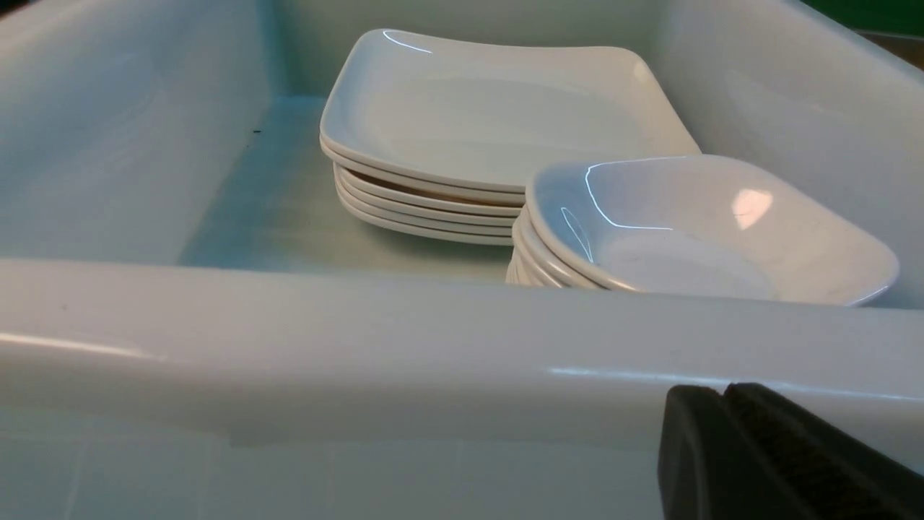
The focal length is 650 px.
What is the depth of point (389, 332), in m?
0.123
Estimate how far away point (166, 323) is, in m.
0.122
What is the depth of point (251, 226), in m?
0.416
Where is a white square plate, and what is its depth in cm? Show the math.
Pixel: (453, 113)
Opposite edges: (328, 101), (685, 129)
Size in the image = sqrt((685 - 328)^2 + (129 - 101)^2) = 358 px
Actual size ≈ 24.0 cm
Depth = focal length * actual size / size in the image = 650 * 24.0 / 358 = 43.6 cm
